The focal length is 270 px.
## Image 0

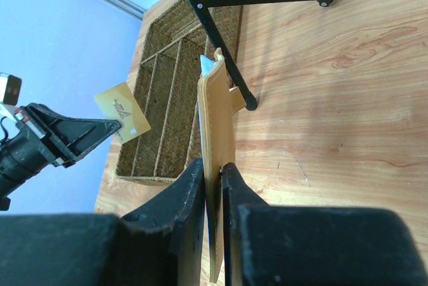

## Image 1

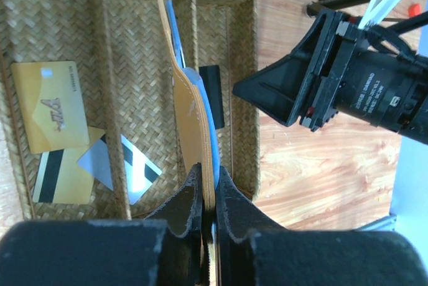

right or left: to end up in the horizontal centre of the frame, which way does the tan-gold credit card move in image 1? right
